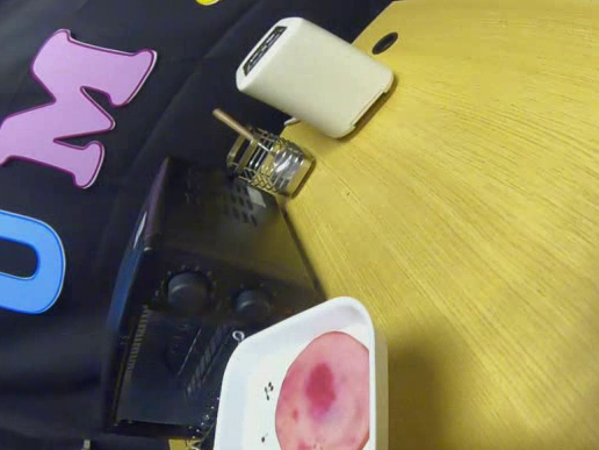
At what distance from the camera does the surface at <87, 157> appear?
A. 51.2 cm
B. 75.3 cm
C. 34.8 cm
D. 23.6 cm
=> B
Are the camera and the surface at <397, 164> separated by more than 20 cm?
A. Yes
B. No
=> A
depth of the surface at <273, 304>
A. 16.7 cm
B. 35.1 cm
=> B
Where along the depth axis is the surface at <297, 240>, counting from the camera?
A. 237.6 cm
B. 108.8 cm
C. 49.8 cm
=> C
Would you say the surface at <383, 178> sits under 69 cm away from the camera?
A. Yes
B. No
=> A
